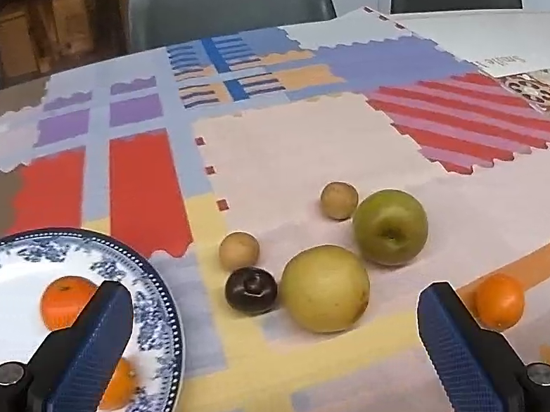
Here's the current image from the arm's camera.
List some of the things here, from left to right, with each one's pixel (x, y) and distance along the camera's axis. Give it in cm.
orange tangerine: [65, 298]; 21.8 cm
orange tangerine: [122, 386]; 18.6 cm
green apple: [325, 289]; 21.6 cm
green apple: [390, 226]; 25.4 cm
orange tangerine: [499, 300]; 21.7 cm

